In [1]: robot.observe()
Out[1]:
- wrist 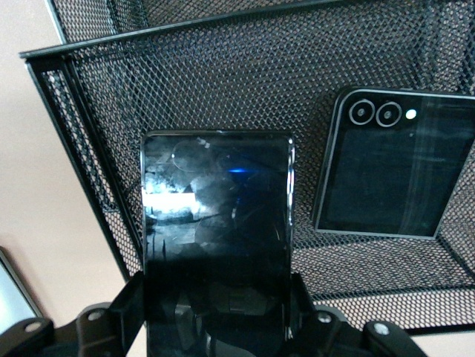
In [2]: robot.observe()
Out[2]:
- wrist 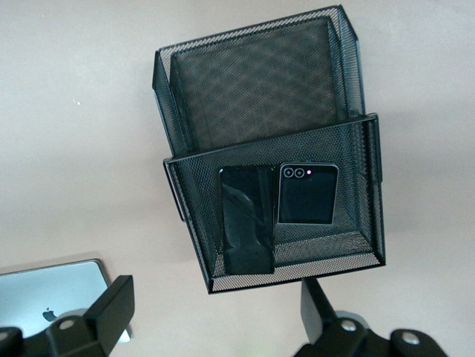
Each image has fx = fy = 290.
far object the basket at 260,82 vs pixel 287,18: the basket at 260,82
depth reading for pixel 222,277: 0.424 m
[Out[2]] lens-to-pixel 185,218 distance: 0.370 m
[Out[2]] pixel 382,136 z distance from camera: 0.473 m
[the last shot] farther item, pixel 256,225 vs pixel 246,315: pixel 246,315
